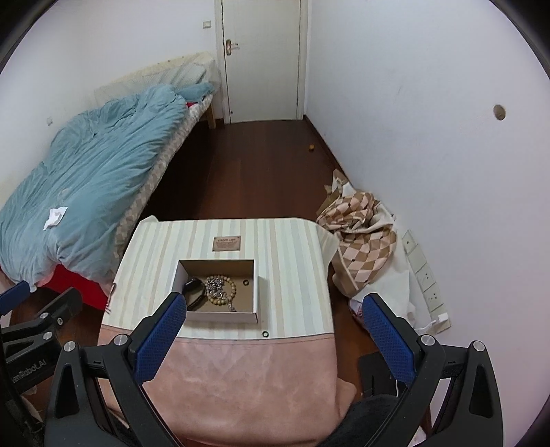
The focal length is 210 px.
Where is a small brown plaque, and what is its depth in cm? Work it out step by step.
Location: (226, 242)
Edge pixels: (213, 244), (240, 243)
Span in the image = √((240 − 213)² + (244 − 243)²) = 27 px
Physical span ≈ 7.4 cm
Distance = focal length × physical span / span in the image = 210 × 7.4 / 27 = 57.6 cm
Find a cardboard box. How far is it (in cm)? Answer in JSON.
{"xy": [239, 270], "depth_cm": 47.3}
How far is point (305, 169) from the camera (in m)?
1.57
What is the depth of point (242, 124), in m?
2.20
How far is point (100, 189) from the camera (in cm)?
52.0
